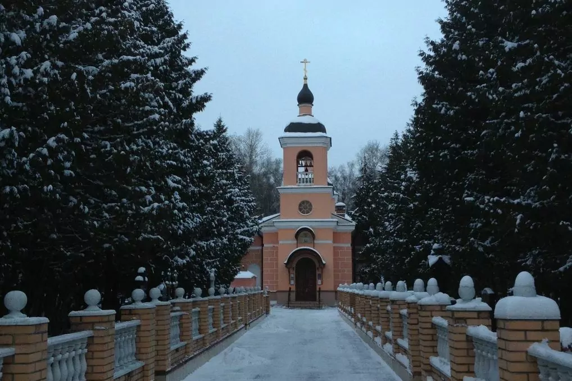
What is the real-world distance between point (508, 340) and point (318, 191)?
110 feet

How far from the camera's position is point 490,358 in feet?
16.6

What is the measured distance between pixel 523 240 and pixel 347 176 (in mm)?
56477

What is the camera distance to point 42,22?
709cm

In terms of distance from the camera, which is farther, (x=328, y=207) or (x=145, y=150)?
(x=328, y=207)

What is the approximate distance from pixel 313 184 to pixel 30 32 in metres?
31.2

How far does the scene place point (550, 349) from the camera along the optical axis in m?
3.64

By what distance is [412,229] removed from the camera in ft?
72.0

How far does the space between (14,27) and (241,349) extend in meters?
9.40

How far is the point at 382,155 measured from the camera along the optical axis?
188 ft

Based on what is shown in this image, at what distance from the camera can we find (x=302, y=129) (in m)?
38.1

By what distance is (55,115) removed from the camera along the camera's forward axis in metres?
7.28

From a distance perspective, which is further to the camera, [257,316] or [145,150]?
[257,316]

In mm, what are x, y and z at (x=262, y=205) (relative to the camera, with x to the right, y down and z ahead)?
(-2396, 1551, 58250)

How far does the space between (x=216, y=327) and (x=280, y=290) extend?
76.0 feet

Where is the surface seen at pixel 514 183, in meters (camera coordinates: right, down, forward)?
(5.06, -0.16, 12.84)

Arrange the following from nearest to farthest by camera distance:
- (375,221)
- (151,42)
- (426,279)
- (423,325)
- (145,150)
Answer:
1. (423,325)
2. (145,150)
3. (151,42)
4. (426,279)
5. (375,221)

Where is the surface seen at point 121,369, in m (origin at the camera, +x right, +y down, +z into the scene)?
(-1.96, 2.12, 6.89)

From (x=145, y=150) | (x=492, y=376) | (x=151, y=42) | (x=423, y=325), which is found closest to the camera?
(x=492, y=376)

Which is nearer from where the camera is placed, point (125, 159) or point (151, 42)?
point (125, 159)

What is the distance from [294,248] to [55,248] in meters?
29.0

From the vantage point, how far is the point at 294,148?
37.6 meters

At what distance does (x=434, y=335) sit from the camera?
7547 mm
